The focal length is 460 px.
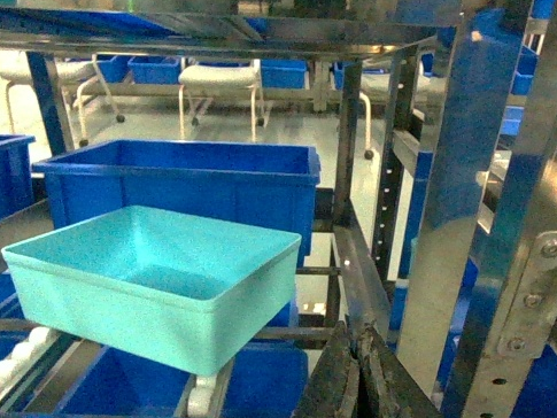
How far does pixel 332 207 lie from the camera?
3.576 ft

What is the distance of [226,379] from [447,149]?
40.9 centimetres

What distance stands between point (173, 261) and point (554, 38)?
0.647 m

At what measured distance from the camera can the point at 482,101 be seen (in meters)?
0.257

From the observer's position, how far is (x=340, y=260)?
87.6 cm

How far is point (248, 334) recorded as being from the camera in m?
0.587

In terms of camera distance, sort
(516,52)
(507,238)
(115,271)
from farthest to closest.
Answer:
1. (115,271)
2. (507,238)
3. (516,52)

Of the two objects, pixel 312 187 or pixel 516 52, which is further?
pixel 312 187

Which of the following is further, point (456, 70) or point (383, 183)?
point (383, 183)

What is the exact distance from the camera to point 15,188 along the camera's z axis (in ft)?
3.550

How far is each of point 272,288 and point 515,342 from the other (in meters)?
0.327

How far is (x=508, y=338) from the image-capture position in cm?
37.2

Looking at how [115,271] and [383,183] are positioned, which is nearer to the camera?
[115,271]

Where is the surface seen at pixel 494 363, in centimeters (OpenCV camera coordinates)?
(19.0, 13.6, 38.8)

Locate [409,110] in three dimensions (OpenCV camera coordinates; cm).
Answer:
(26.7, -20.0, 93.3)

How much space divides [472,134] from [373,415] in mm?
227

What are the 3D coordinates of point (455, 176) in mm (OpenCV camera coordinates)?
(108, -20, 277)

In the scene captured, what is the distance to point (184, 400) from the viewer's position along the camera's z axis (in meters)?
0.506

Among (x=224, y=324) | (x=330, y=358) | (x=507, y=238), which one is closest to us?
(x=330, y=358)

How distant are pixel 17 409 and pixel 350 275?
0.512 metres

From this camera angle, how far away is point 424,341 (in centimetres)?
33.7

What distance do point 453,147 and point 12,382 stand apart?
53.5cm

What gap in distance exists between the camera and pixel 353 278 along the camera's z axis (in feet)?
2.567
